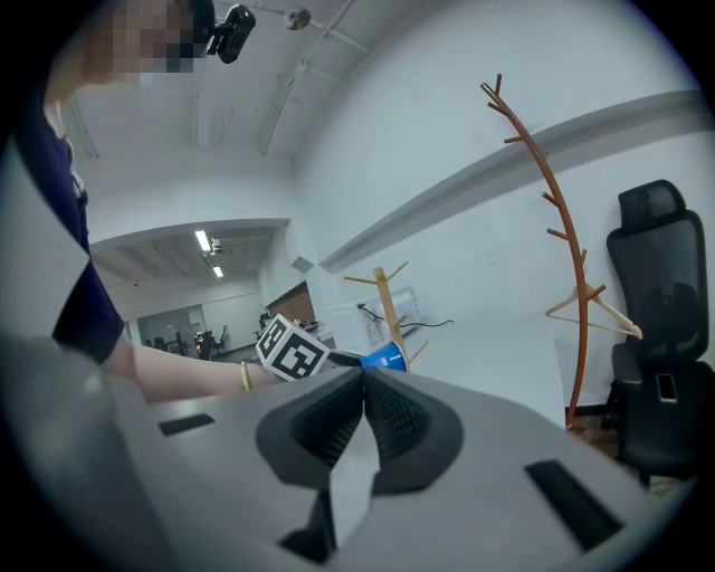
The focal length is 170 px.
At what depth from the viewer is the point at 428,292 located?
42.95 inches

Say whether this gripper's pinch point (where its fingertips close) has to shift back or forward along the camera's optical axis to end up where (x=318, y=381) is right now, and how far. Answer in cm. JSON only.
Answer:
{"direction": "back", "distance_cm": 2.4}

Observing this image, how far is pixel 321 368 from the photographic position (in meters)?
0.221

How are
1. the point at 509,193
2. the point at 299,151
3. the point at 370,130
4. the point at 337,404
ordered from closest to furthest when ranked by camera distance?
the point at 337,404
the point at 509,193
the point at 370,130
the point at 299,151

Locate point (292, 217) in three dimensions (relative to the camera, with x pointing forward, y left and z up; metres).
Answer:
(1.888, 0.895, 0.822)

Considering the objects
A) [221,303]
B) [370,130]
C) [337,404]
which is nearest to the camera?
[337,404]

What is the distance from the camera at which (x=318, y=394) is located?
0.228 ft

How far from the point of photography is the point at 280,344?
7.62 inches

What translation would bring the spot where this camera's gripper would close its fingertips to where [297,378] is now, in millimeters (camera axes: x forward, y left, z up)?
(90, 82, -71)

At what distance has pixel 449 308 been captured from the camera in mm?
993

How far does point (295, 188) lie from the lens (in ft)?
6.599

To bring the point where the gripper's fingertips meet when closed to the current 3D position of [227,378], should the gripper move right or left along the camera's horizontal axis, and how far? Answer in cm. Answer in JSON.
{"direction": "left", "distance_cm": 18.6}

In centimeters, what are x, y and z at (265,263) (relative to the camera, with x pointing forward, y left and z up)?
(440.2, 286.7, 61.1)

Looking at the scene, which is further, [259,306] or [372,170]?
[259,306]

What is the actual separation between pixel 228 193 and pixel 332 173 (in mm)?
1244

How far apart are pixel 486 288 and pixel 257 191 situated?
2442 millimetres

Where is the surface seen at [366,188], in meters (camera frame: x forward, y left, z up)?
(1.141, -0.012, 0.707)

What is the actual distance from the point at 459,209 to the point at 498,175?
281 mm

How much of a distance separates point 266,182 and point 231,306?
4668 millimetres

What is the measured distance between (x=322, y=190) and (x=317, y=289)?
110.4 cm

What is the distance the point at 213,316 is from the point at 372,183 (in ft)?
19.783

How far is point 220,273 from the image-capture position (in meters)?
4.411

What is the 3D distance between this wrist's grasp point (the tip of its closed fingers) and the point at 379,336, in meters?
0.669

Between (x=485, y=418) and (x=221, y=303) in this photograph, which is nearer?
(x=485, y=418)

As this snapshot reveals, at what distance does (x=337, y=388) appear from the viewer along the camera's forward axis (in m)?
0.079

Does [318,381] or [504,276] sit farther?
[504,276]

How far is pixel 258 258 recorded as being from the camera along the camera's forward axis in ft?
15.662
